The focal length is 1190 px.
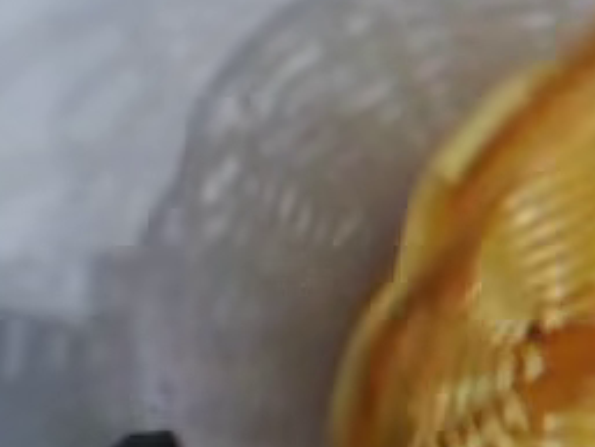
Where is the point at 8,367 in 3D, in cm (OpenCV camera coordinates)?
(-3.1, 1.5, 13.3)

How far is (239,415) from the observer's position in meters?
0.149

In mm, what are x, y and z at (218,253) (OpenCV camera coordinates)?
(-9, 4, 143)

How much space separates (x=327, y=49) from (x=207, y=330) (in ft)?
0.120

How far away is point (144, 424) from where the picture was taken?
0.142 m

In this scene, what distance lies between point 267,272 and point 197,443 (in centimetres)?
2.2

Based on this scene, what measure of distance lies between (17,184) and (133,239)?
0.014 metres

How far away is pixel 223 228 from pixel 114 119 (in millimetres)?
19

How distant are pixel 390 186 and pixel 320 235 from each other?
0.012 m

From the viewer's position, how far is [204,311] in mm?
143

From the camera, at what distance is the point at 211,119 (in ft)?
0.457

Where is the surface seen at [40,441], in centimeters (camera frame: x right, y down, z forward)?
(-2.8, 2.4, 13.6)

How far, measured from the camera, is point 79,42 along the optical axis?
0.427 feet

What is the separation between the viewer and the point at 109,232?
136 mm

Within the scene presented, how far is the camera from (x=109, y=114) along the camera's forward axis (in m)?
0.133

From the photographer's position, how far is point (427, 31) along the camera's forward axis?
15.1 centimetres

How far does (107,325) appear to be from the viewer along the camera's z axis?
13.7cm
